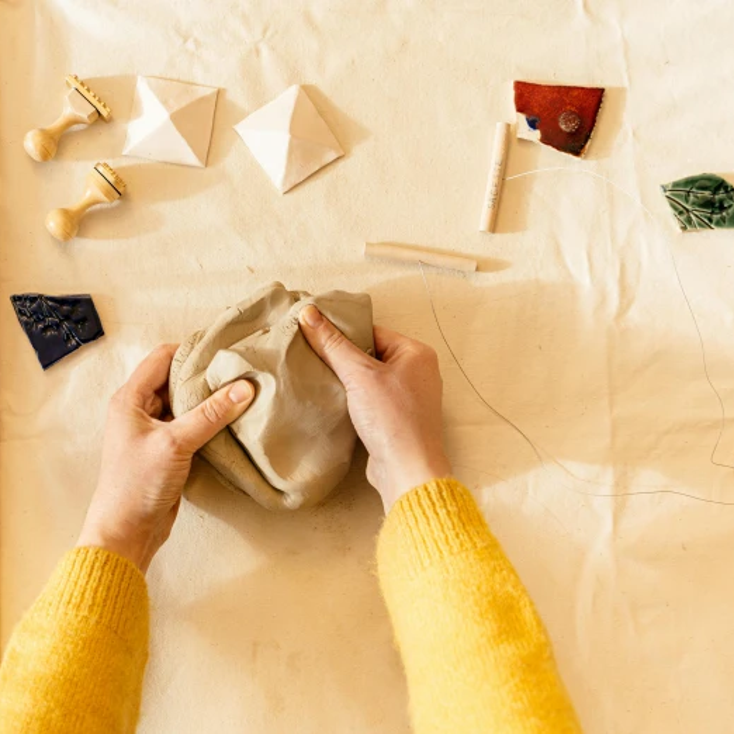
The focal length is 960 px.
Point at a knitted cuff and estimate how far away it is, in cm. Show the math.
Position in the image: (432, 526)
Endpoints: (378, 549), (477, 508)
Apparent span = √((477 - 378)² + (549 - 508)²) = 107 px
Actual span ≈ 6.9 cm
Distance from the camera = focal length · actual span / apparent span = 960 · 6.9 / 107 = 61.9 cm
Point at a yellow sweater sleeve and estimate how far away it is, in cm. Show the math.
Position in the image: (466, 623)
Endpoints: (409, 491), (516, 733)
Apparent span = √((516 - 409)² + (733 - 491)²) = 265 px
Actual span ≈ 16.2 cm
Distance from the camera = focal length · actual span / apparent span = 960 · 16.2 / 265 = 58.7 cm
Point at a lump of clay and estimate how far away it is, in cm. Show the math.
Position in the image: (284, 398)
Endpoints: (267, 286), (284, 508)
Apparent span = √((284 - 267)² + (508 - 286)²) = 223 px
Actual span ≈ 15.0 cm
Distance from the camera = focal length · actual span / apparent span = 960 · 15.0 / 223 = 64.6 cm
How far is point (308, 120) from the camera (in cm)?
70.2
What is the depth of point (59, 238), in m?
0.698
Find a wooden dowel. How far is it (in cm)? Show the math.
Position in the image: (418, 256)
Endpoints: (363, 246), (477, 266)
Apparent span = √((477 - 363)² + (266 - 246)²) = 116 px
Actual span ≈ 8.4 cm
Distance from the camera = focal length · actual span / apparent span = 960 · 8.4 / 116 = 69.5 cm
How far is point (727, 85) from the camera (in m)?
0.712
